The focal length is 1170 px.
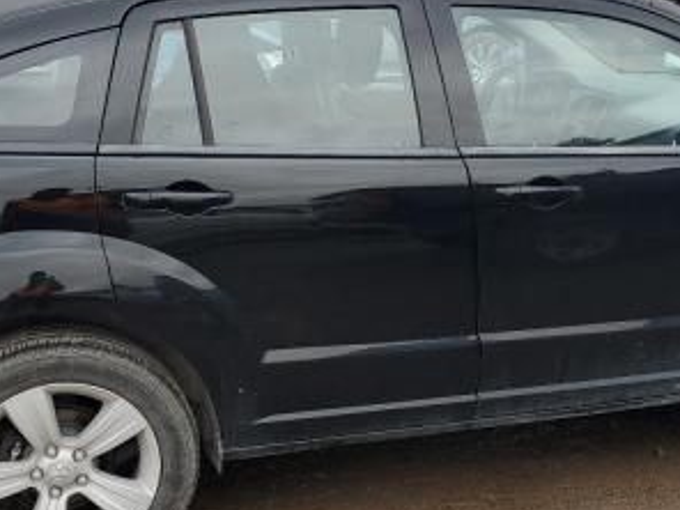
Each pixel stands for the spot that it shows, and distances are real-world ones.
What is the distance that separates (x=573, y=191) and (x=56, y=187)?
1485 mm

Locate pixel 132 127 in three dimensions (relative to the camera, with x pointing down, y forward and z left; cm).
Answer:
(-35, 323, 56)

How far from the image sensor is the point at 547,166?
11.4ft

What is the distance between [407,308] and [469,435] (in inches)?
40.7

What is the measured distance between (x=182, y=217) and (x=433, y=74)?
2.81 ft

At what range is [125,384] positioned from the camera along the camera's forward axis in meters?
3.19

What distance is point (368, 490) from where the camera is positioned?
12.7 ft

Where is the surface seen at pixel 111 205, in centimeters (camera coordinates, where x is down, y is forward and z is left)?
(-13, 316, 61)

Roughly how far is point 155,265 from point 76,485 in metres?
0.65

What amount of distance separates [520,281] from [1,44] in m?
1.61

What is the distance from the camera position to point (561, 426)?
4.33 meters

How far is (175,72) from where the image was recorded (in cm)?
330

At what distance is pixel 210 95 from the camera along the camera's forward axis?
10.8 feet

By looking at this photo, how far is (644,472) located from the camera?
3954 mm

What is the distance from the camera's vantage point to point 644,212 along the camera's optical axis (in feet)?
11.7

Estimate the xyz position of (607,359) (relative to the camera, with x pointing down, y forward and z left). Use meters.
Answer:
(0.33, 3.65, -0.84)

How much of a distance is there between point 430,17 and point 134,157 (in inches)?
38.2

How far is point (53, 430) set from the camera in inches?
125
